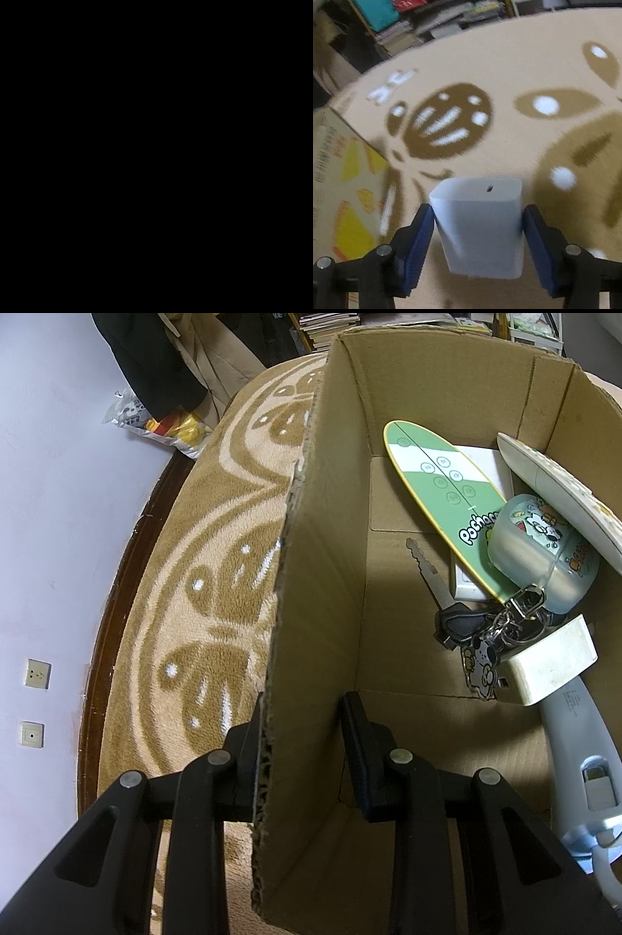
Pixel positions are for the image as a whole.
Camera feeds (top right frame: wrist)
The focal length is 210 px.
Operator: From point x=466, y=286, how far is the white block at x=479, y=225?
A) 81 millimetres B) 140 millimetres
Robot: A
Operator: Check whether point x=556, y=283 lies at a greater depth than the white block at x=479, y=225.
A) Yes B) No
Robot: B
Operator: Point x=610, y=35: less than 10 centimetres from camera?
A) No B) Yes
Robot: A
